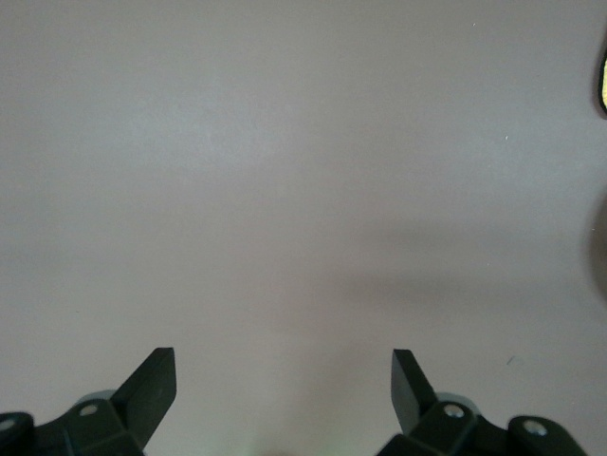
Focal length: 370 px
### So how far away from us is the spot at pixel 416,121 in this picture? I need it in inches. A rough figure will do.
The depth is 23 inches.

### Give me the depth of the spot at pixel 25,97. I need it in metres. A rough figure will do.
0.59 metres, roughly.

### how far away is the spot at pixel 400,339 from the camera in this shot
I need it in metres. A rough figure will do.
0.63 metres or so.

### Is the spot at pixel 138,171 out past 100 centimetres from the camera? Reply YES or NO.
NO

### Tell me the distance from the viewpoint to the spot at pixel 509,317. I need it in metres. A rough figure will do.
Around 0.62 metres.

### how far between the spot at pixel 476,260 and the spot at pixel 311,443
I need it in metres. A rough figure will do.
About 0.44 metres.

